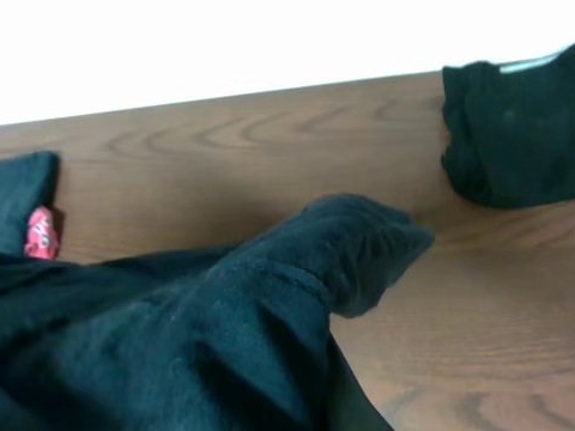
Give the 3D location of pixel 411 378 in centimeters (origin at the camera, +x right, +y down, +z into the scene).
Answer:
(15.1, 19.9, 46.8)

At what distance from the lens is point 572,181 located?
19.70 inches

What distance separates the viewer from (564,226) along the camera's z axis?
50.9cm

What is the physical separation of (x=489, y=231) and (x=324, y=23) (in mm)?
406

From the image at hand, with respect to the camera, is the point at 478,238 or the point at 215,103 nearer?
the point at 478,238

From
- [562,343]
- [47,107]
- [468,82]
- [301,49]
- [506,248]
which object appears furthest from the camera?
[47,107]

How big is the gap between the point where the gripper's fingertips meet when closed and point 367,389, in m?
0.43

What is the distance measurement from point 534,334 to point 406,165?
0.951 ft

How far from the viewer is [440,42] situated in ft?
2.06

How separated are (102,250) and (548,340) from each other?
2.183ft

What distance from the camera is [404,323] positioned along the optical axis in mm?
500

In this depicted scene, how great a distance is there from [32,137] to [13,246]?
0.32 meters

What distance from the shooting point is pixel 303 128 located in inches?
27.17

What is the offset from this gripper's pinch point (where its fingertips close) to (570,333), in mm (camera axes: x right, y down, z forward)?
(336, 106, 356)

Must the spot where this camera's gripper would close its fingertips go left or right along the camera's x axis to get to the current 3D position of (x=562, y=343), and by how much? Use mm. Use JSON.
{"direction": "right", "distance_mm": 324}

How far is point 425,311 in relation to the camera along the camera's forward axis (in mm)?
501

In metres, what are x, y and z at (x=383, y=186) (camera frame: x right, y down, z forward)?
(0.150, -0.046, 0.600)

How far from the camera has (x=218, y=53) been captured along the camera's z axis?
68.3 centimetres

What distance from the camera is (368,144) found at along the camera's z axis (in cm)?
64.4

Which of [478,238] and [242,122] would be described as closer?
[478,238]

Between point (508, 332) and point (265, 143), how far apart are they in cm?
47.0

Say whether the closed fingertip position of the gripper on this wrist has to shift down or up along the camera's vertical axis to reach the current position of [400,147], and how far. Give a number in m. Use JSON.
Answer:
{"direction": "up", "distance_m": 0.144}

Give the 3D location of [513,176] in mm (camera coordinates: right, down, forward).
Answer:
(307, -53, 518)

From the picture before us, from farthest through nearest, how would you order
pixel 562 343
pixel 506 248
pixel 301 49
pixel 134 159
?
pixel 134 159 → pixel 301 49 → pixel 506 248 → pixel 562 343

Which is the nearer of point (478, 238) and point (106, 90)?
point (478, 238)

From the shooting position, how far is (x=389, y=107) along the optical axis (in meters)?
0.67

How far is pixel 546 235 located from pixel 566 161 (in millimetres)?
104
